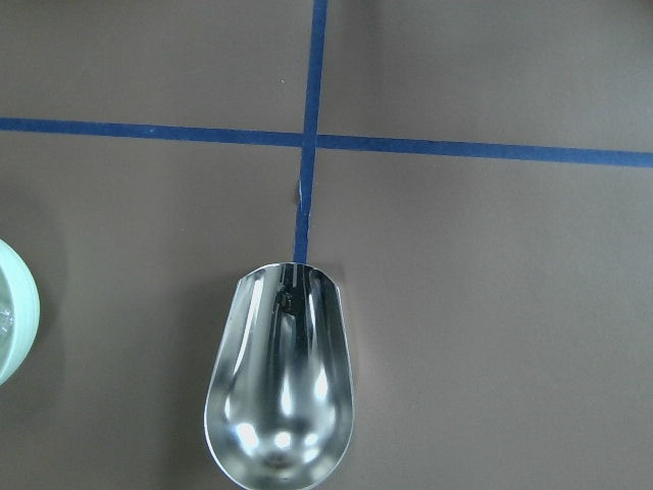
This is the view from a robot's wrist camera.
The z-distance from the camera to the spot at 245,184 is 13.7in.
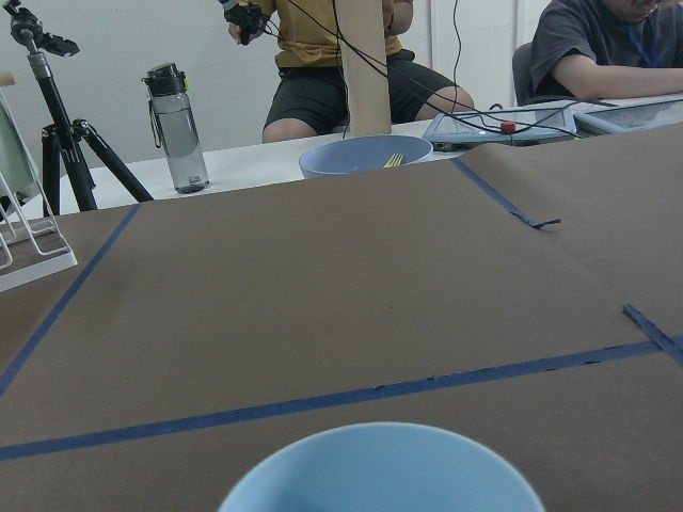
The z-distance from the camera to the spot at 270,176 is 39.4in.
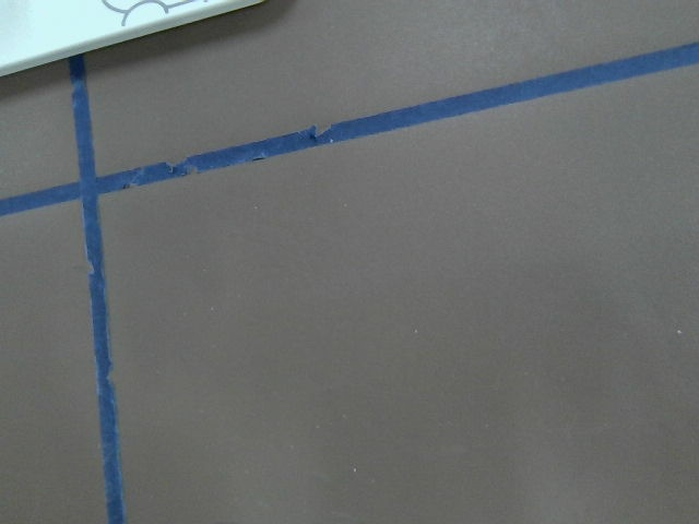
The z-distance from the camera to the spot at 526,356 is 9.2in.
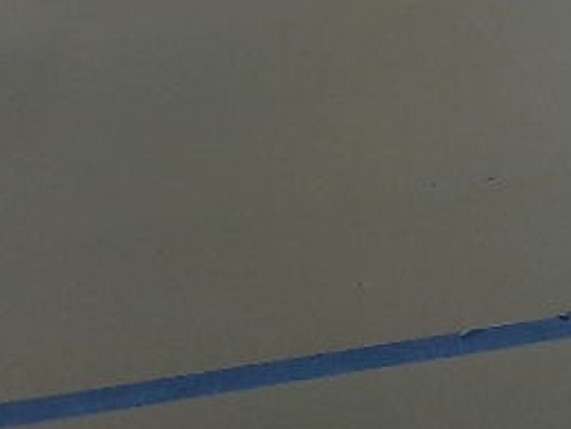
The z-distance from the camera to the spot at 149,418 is 12.3in.
